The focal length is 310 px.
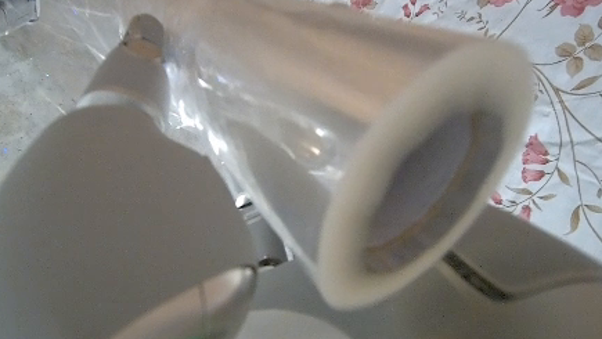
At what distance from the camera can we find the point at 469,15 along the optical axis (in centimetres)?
50.6

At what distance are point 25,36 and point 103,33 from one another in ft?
0.53

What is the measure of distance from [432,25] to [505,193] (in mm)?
273

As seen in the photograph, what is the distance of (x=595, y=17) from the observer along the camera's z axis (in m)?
0.40

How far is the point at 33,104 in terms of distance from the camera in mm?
672

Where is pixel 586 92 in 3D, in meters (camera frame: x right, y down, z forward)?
(0.327, -0.083, 0.403)

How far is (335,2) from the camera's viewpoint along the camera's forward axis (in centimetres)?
71.0

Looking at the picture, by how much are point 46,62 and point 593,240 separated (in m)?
1.02

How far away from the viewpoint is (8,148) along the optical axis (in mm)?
659

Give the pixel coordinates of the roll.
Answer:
(384, 139)

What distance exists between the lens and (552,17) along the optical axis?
0.43 metres

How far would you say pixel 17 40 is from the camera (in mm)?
626

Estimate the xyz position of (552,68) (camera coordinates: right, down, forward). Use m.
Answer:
(0.311, -0.116, 0.429)

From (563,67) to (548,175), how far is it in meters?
0.12

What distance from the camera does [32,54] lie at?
2.130 ft
